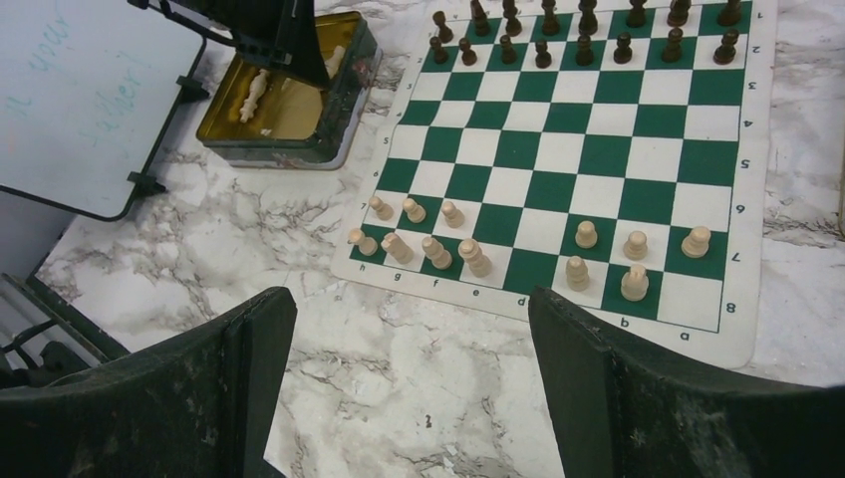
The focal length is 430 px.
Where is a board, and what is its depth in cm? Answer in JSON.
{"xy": [98, 57], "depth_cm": 53.3}
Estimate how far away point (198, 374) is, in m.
0.088
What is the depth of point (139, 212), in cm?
55.2
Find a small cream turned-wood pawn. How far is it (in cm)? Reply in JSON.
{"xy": [435, 251], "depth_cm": 34.7}
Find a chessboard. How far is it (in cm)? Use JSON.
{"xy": [564, 178], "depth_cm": 36.4}
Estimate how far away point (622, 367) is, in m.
0.080
